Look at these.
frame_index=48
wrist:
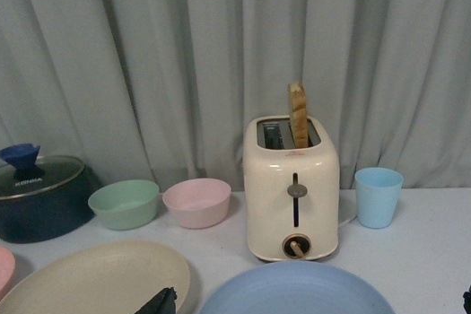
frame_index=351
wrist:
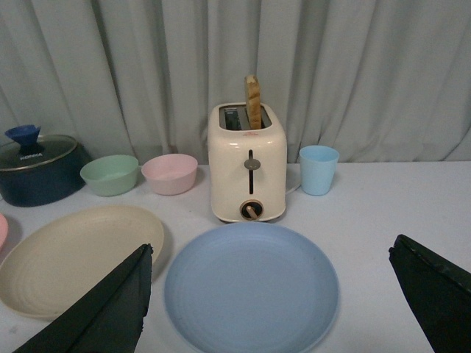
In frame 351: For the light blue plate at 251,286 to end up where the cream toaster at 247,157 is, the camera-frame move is 0.3 centimetres to the left, 18.0 centimetres up and 4.8 centimetres forward.
